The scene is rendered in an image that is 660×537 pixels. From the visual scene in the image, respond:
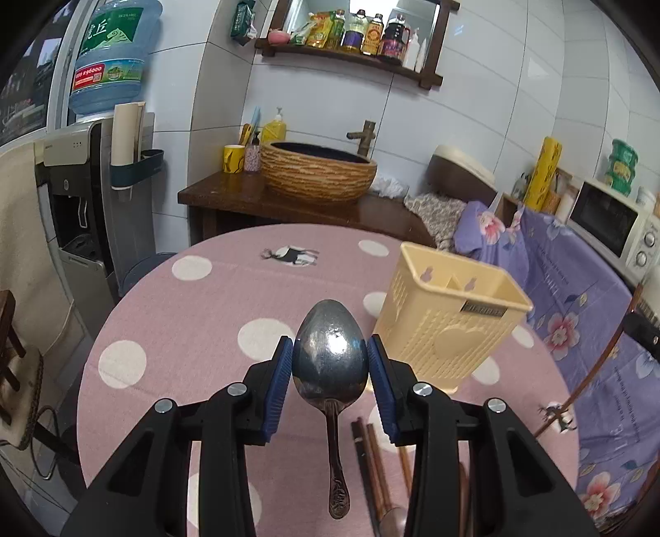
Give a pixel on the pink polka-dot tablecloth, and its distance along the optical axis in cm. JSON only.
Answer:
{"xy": [198, 322], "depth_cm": 28.8}

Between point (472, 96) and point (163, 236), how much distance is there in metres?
1.400

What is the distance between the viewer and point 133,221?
0.627 meters

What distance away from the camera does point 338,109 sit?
0.875 metres

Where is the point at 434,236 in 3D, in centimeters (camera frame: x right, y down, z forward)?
(32.6, -12.8, 73.6)

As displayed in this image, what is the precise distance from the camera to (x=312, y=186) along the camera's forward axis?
660mm

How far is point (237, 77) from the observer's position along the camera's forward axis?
0.695m

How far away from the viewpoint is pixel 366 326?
13.90 inches

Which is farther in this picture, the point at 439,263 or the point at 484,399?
the point at 484,399

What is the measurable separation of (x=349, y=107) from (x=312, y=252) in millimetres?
758

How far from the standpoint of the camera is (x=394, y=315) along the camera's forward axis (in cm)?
21.9

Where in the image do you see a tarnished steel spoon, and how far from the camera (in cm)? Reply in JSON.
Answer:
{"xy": [330, 351], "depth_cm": 11.0}

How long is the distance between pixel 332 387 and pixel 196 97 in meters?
0.824

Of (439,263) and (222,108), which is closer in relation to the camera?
(439,263)

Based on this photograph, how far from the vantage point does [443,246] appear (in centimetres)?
70.5

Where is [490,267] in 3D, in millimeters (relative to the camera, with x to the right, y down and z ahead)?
(180, -11, 244)

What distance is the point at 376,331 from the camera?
0.267 metres

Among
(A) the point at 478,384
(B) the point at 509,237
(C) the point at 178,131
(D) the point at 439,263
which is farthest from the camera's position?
(B) the point at 509,237

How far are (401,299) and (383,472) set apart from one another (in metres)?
0.168
